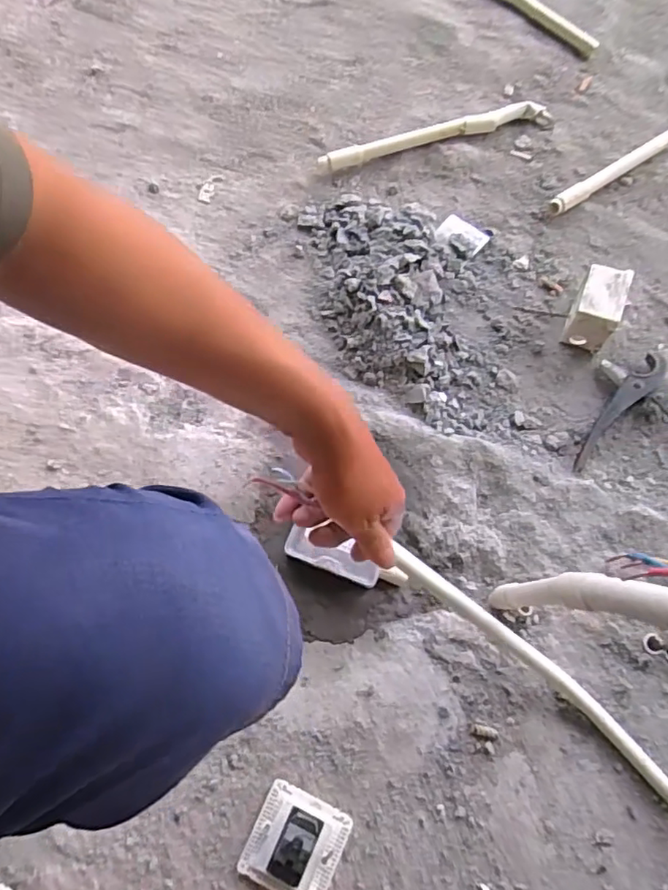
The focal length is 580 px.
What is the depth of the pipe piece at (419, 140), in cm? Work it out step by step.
Edge pixels: (316, 162), (547, 110)
Actual size: about 33.7 cm
Apparent size = sqrt((547 - 316)^2 + (162 - 110)^2) = 237 px
Distance = focal length * actual size / apparent size = 580 * 33.7 / 237 = 82.5 cm
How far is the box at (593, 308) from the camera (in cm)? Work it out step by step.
Edge pixels: (610, 267), (584, 350)
Actual size: about 10.5 cm
Apparent size = sqrt((610 - 584)^2 + (350 - 267)^2) = 87 px
Distance = focal length * actual size / apparent size = 580 * 10.5 / 87 = 70.0 cm
